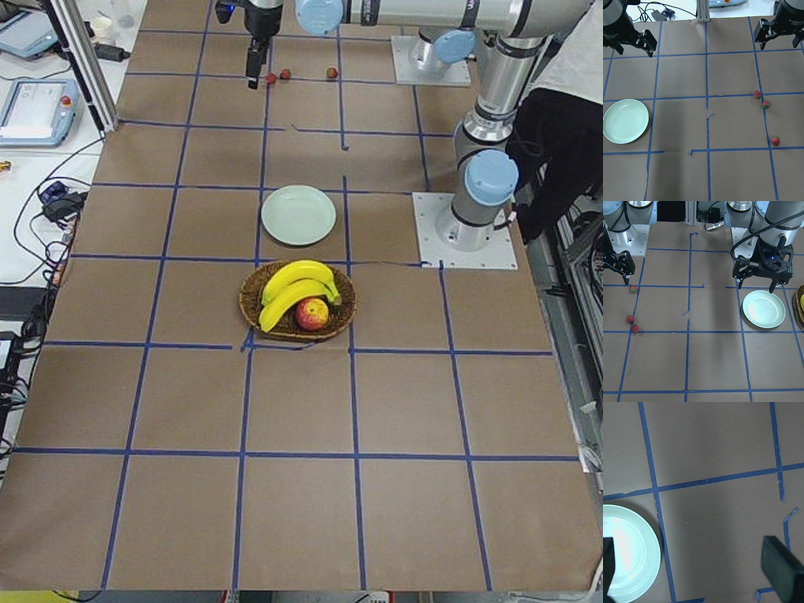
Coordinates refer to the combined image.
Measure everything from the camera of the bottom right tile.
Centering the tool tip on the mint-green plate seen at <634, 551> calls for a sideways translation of 8.8 cm left.
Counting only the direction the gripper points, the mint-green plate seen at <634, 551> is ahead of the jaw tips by 29.5 cm.
